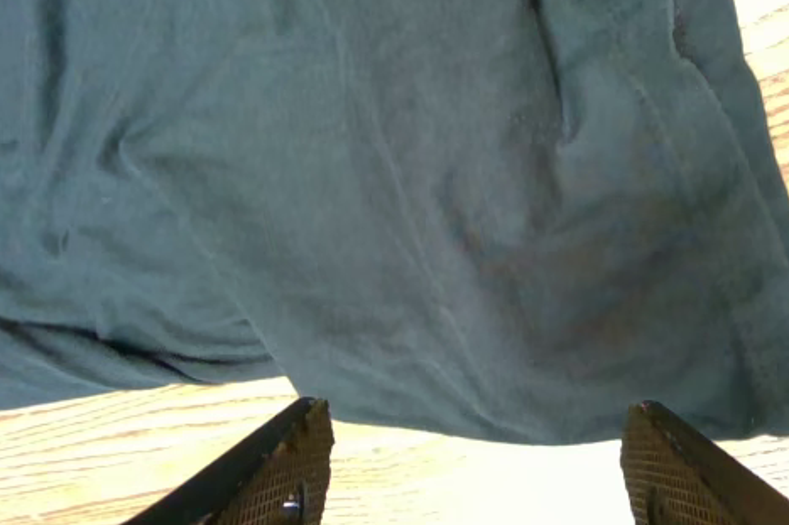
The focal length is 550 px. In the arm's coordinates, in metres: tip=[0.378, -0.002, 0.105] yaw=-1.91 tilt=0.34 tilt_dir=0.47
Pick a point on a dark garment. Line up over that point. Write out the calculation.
Dark garment: at (365, 161)
Where the gripper would land: (552, 265)
Offset right in the picture ≈ -0.075 m
Offset up in the picture ≈ 0.037 m
Picture right, in the arm's axes = (cos(yaw), sin(yaw)) = (cos(-1.91), sin(-1.91)) = (-0.333, -0.943)
Picture up, in the arm's axes = (-sin(yaw), cos(yaw)) = (0.943, -0.333)
Move = offset right × picture right + offset up × picture up = -0.075 × (-0.333, -0.943) + 0.037 × (0.943, -0.333) = (0.060, 0.058) m
Goal = tip + move = (0.378, -0.002) + (0.060, 0.058) = (0.438, 0.056) m
Distance to move = √(0.060² + 0.058²) = 0.083 m
Lined up before moving (within 0.02 m)? 0.083 ≥ 0.02, so no
